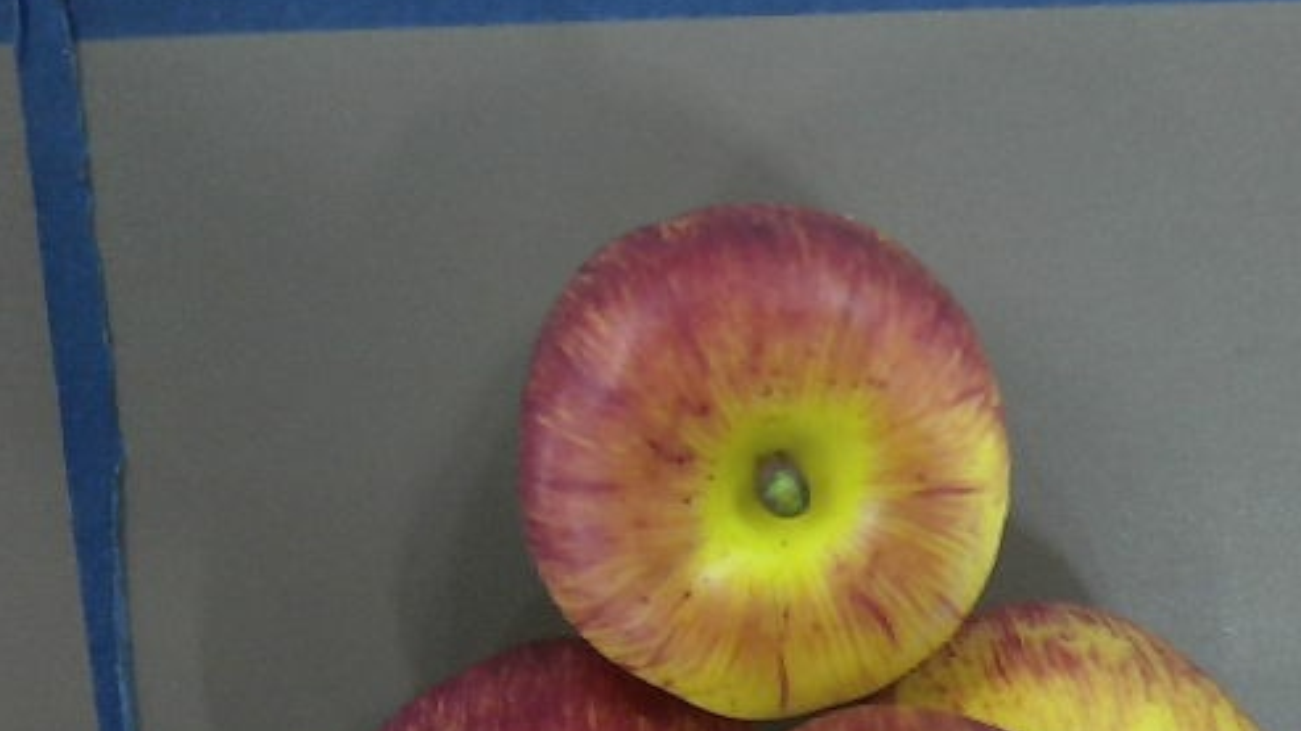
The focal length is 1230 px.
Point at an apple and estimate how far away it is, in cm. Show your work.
Location: (769, 463)
Opposite edges: (763, 204), (763, 719)
Size in pixels = 719 - 204 = 515 px
Real size: about 6.7 cm
Depth = focal length * real size / size in pixels = 1230 * 6.7 / 515 = 16.0 cm
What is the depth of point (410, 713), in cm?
18.0
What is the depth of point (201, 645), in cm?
20.9
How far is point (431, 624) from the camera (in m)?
0.212
